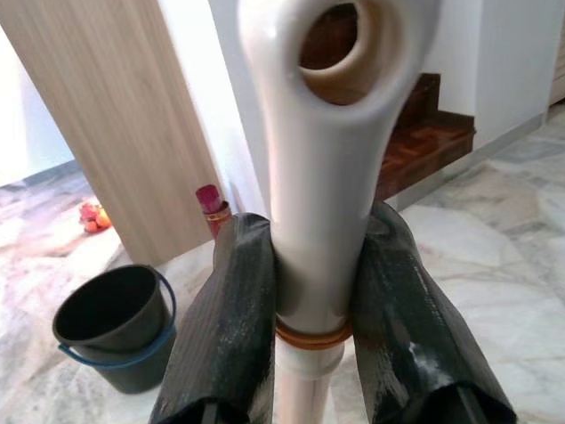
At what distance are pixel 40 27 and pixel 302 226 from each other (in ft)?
4.45

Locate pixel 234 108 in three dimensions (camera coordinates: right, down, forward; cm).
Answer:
(-13.7, -29.5, 103.2)

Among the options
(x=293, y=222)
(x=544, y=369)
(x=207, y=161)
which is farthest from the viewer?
(x=207, y=161)

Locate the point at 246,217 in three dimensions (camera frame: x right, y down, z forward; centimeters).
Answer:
(-0.9, 0.1, 9.3)

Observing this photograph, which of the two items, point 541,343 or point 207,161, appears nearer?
point 541,343

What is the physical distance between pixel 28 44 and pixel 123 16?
0.943ft

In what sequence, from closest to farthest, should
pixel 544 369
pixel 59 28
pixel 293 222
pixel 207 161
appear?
pixel 293 222
pixel 544 369
pixel 59 28
pixel 207 161

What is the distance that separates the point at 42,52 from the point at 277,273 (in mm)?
1348

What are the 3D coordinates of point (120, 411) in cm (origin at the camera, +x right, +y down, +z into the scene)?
(-45.4, 55.8, 102.3)

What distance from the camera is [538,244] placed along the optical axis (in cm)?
118.0

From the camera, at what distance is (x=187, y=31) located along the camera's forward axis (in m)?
1.09

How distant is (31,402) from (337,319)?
4.614 feet

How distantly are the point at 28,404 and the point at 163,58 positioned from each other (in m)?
1.19

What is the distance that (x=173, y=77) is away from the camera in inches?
51.57

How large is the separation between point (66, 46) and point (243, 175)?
26.41 inches

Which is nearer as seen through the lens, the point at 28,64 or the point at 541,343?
the point at 541,343

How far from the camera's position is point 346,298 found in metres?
0.09

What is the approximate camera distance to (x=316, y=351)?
0.10m

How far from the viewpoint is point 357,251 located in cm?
7.7

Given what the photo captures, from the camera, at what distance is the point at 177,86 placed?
4.363ft

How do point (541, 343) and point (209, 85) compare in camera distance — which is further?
point (209, 85)

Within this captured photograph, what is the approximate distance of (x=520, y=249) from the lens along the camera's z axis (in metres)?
1.17

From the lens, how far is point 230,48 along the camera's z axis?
92.9cm
